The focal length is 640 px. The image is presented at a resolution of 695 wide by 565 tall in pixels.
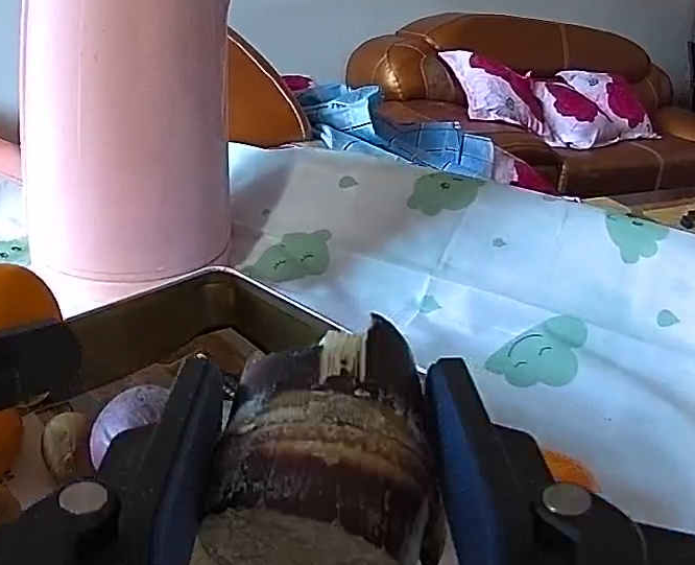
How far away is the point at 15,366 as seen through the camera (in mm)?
134

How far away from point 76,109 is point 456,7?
2.910m

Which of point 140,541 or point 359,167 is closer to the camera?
point 140,541

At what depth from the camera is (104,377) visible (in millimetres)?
289

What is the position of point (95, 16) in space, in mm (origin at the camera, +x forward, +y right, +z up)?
(302, -135, 140)

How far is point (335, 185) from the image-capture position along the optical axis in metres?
0.454

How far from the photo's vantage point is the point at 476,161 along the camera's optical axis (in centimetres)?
156.8

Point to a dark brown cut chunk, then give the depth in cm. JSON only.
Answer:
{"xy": [325, 493], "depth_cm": 9.2}

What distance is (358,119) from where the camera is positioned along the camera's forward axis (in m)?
1.373

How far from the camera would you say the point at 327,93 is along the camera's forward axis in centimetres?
154.2

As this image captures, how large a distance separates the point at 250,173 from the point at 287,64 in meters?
2.292

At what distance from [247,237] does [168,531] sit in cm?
38.0

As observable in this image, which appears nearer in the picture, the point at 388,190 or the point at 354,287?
the point at 354,287

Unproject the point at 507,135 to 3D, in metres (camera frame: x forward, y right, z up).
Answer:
(2.167, 0.568, 0.508)

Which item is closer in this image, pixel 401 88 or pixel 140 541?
pixel 140 541

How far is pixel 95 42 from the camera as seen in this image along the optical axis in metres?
0.308

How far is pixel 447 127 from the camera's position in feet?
5.296

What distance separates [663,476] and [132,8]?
355mm
